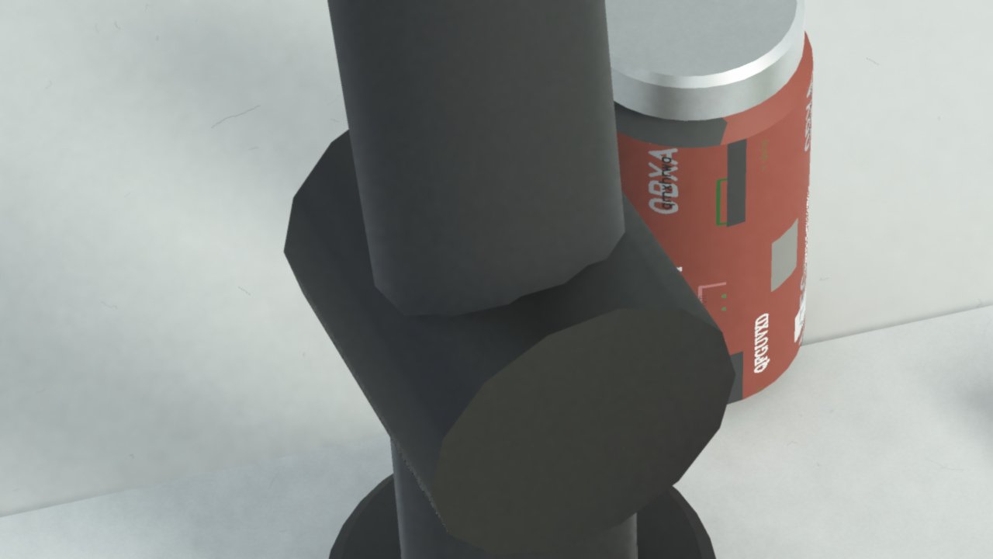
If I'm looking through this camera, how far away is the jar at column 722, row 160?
The jar at column 722, row 160 sits about 89.8 cm away.

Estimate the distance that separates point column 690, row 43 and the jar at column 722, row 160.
My estimate is 3.1 cm.

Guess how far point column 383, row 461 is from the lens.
About 96.6 cm.

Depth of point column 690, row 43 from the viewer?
89.0 cm from the camera.

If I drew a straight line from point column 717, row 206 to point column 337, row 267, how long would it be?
Just about 13.4 cm.

